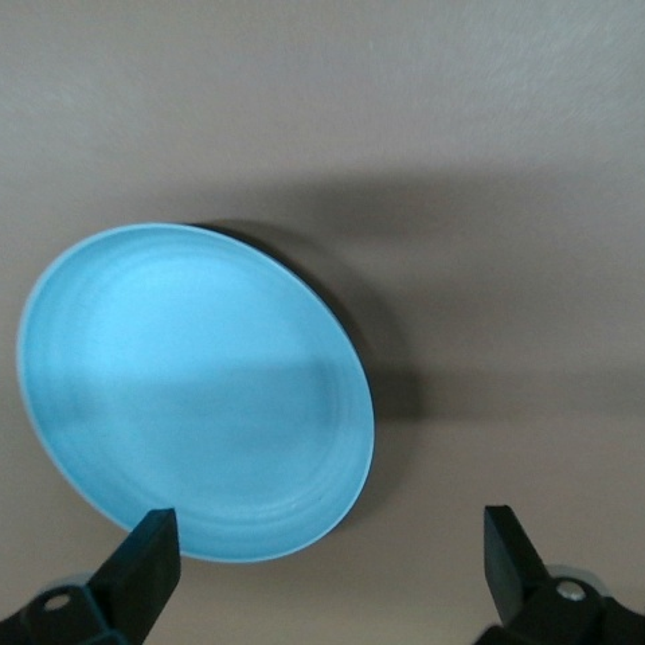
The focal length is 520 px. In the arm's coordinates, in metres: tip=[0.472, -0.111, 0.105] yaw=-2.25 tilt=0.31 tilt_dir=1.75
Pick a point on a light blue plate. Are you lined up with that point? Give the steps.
Light blue plate: pixel (196, 390)
Spot straight below the gripper: (388, 366)
Error right in the image ≈ -0.109 m
Error up in the image ≈ -0.023 m
Image right, in the arm's axes = (cos(yaw), sin(yaw)) = (cos(-2.25), sin(-2.25)) = (-0.628, -0.778)
Image up, in the arm's axes = (-sin(yaw), cos(yaw)) = (0.778, -0.628)
Move = error right × image right + error up × image up = -0.109 × (-0.628, -0.778) + (-0.023) × (0.778, -0.628) = (0.051, 0.099) m
Goal = tip + move = (0.472, -0.111) + (0.051, 0.099) = (0.523, -0.012) m
Distance to move = √(0.051² + 0.099²) = 0.111 m
Lined up (within 0.02 m)? 0.111 ≥ 0.02, so no
